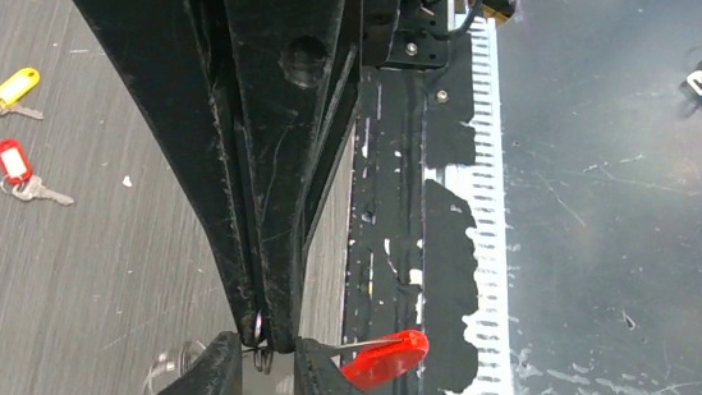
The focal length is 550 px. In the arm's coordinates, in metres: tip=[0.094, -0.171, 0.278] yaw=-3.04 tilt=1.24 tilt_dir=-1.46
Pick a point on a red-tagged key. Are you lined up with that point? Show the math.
Red-tagged key: pixel (15, 168)
Spot straight below the gripper: (264, 344)
Offset right in the image ≈ -0.224 m
Offset up in the image ≈ 0.222 m
Image right, in the arm's axes = (cos(yaw), sin(yaw)) = (cos(-3.04), sin(-3.04)) = (-0.995, -0.101)
Image up, in the arm's axes = (-sin(yaw), cos(yaw)) = (0.101, -0.995)
Move = offset right · image right + offset up · image up = -0.224 · (-0.995, -0.101) + 0.222 · (0.101, -0.995) = (0.245, -0.198) m
Target = tip + move = (0.094, -0.171) + (0.245, -0.198) = (0.339, -0.369) m
Distance to move = √(0.245² + (-0.198)²) = 0.315 m
Lined up (within 0.02 m)? 0.315 ≥ 0.02, so no
